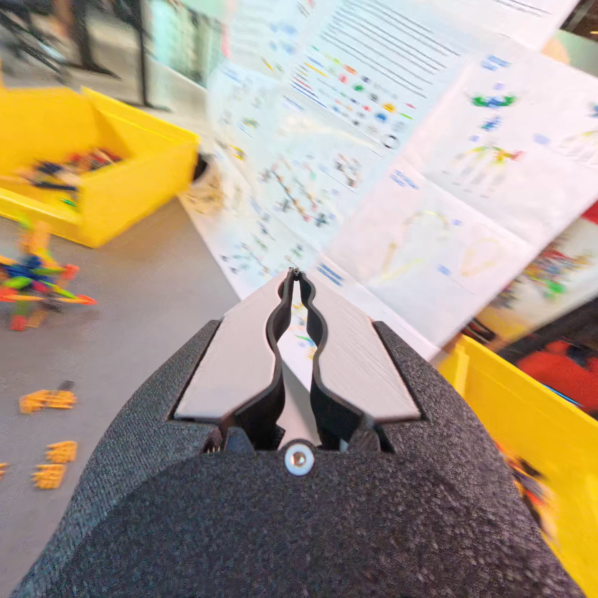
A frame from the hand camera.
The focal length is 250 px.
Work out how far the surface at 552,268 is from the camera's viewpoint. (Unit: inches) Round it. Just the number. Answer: 13
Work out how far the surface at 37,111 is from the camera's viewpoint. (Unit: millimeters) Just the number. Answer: 385
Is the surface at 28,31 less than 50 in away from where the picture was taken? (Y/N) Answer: N.
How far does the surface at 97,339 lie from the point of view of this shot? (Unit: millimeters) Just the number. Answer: 259
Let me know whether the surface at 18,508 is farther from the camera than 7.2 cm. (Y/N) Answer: Y.
